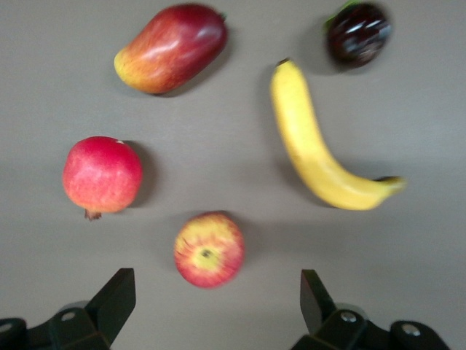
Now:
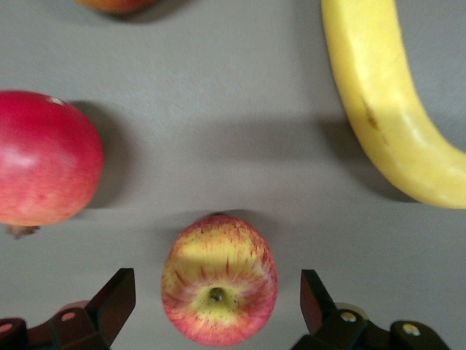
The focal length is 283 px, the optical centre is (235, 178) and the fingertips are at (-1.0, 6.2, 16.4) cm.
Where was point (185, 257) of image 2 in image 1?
[189, 230]
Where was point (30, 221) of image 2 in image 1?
[103, 208]
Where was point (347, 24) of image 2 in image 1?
[282, 104]
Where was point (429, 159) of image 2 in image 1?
[330, 178]
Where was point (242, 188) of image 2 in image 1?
[227, 197]
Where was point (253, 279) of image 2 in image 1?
[228, 245]
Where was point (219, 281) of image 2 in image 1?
[208, 244]
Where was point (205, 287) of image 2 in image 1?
[200, 248]
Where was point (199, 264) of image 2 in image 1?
[197, 234]
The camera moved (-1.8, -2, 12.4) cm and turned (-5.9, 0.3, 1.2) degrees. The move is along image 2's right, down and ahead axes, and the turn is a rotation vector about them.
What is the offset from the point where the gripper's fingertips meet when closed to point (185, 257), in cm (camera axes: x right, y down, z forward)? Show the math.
Same point in image 1: (189, 230)
Lens distortion: small
Without the rotation = (189, 230) rotated by (5.9, -0.3, -1.2) degrees = (189, 201)
Parallax in y = 201 - 257 = -56 px
Pixels from centre = 201 - 178 = 23 px
Depth = (focal length * move down - pixels from centre * move ahead) / parallax = (283 * (-2) - 23 * 12.4) / (-56) = (-566 - 285.2) / (-56) = -851.2 / (-56) = 15.2 cm
Right of the camera = (x - centre x) * depth / focal length = (185 - 235) * 15.2 / 283 = -2.7 cm
Down from the camera = (y - centre y) * depth / focal length = (257 - 178) * 15.2 / 283 = 4.2 cm
Offset = (right, down, depth) - fingertips = (-2.7, 4.2, 15.2) - (-1.0, 6.2, 16.4) = (-1.7, -2.0, -1.2) cm
Would the fingertips close on that exact spot? no
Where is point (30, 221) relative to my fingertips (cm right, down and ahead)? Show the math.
Same point in image 1: (103, 208)
Lens distortion: small
Without the rotation = (103, 208) rotated by (5.9, -0.3, -1.2) degrees = (102, 182)
Parallax in x = 102 - 30 = 72 px
Pixels from centre = 102 - 235 = -133 px
Depth = (focal length * move right - pixels from centre * move ahead) / parallax = (283 * (-1.8) - (-133) * 12.4) / 72 = (-509.4 - (-1649.2)) / 72 = 1139.8 / 72 = 15.8 cm
Right of the camera: about -11.6 cm
Down from the camera: about 2.4 cm
Offset = (right, down, depth) - fingertips = (-11.6, 2.4, 15.8) - (-1.0, 6.2, 16.4) = (-10.6, -3.8, -0.6) cm
Would the fingertips close on that exact spot? no
